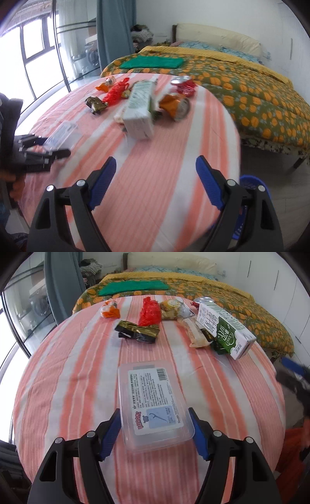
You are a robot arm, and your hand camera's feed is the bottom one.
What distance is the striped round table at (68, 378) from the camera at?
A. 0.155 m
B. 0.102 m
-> A.
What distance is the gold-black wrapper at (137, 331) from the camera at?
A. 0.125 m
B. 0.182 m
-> B.
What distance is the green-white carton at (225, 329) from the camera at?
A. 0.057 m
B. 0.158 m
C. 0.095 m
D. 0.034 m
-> B.
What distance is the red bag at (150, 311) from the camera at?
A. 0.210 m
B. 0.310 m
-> A.
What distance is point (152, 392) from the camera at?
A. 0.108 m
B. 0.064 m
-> A.
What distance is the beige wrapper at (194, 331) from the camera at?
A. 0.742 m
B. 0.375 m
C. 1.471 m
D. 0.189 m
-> D.
